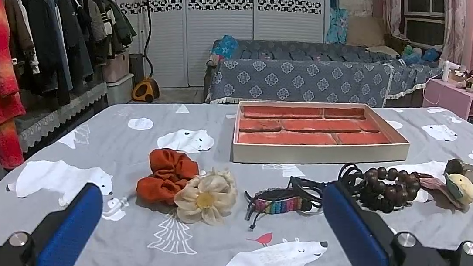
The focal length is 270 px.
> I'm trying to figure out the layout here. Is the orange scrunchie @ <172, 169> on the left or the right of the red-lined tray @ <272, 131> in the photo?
left
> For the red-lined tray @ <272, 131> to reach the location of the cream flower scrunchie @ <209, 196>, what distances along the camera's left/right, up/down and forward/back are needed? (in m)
0.130 to the left, 0.052 down and 0.248 back
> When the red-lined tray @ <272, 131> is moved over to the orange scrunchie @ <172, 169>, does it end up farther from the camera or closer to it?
closer
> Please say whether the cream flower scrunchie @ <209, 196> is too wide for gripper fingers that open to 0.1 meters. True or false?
false
